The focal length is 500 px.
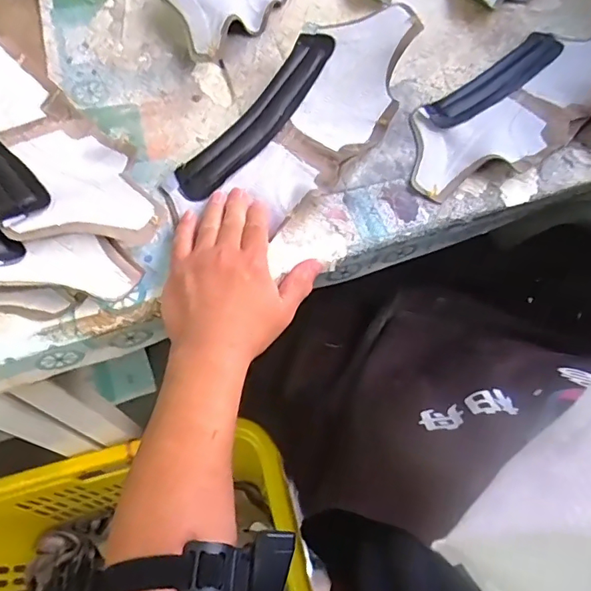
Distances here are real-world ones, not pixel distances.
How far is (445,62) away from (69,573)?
100.6cm

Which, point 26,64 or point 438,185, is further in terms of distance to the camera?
point 26,64

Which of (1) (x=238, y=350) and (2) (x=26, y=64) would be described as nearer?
(1) (x=238, y=350)

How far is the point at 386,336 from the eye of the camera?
56.7 cm

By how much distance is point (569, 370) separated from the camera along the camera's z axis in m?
0.38

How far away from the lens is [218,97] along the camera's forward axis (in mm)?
589

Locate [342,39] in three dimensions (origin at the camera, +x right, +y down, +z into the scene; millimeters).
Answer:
(51, -275, 539)

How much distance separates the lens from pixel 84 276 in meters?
0.44

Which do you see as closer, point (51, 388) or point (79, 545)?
point (51, 388)

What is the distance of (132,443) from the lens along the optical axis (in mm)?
770

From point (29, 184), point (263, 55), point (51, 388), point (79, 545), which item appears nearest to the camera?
point (29, 184)

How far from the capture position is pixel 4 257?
1.429 ft

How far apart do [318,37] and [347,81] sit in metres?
0.06

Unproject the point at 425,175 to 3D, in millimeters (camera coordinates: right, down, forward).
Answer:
(136, -125, 512)

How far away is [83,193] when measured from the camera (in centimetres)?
46.1

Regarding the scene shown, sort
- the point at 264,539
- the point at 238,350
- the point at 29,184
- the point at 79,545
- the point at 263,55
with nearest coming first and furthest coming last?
the point at 264,539 < the point at 238,350 < the point at 29,184 < the point at 263,55 < the point at 79,545

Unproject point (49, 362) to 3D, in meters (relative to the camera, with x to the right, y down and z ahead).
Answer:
(-0.226, 0.063, 0.471)

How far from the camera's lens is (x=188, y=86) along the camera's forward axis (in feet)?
1.97

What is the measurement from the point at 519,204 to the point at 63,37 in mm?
570

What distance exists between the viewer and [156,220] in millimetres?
467

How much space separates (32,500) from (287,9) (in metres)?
0.83

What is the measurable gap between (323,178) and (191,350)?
0.23 meters
